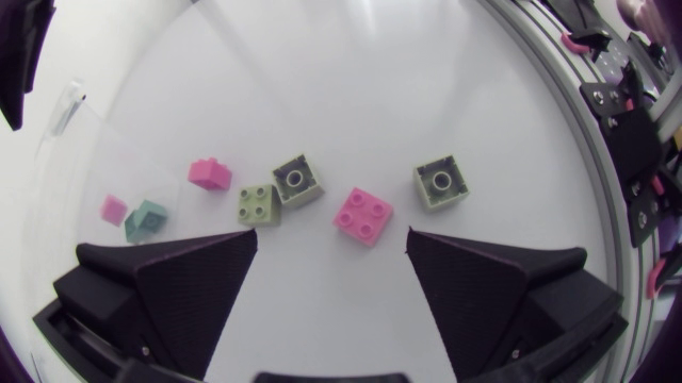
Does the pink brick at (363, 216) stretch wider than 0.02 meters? Yes.
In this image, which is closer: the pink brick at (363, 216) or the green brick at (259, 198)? The pink brick.
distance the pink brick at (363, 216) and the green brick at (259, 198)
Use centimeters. Roughly 8.4 centimeters.
